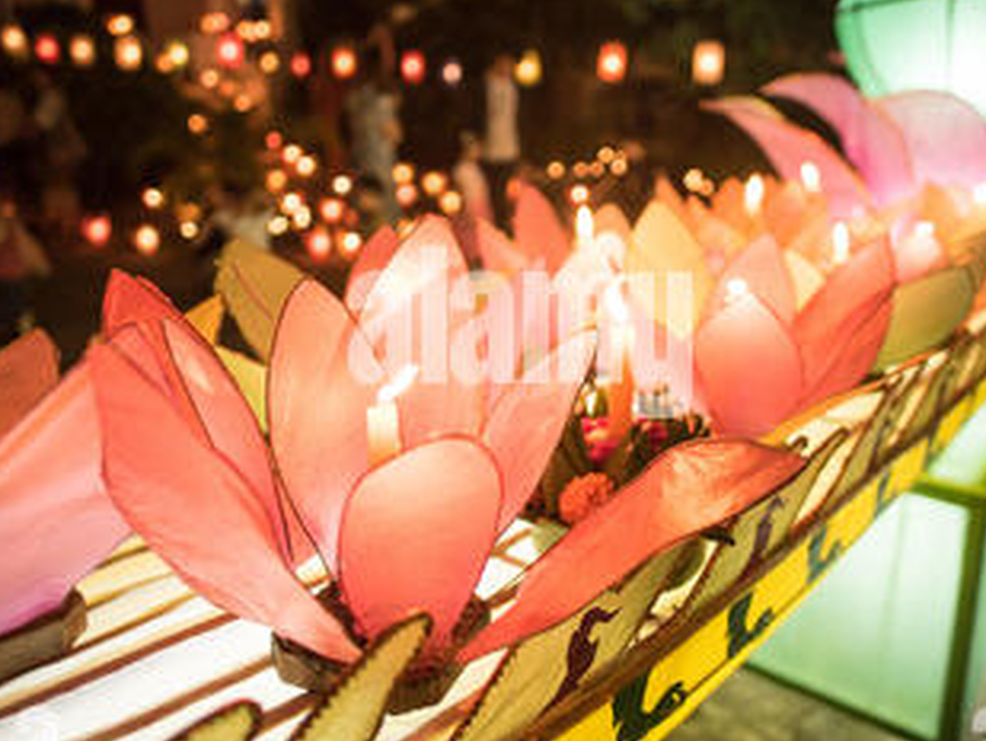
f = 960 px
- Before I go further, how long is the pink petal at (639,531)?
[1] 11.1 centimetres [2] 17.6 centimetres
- 2
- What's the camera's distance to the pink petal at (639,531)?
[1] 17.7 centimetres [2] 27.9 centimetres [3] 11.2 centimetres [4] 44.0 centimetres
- 4
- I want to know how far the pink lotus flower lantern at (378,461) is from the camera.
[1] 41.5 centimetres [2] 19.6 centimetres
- 1
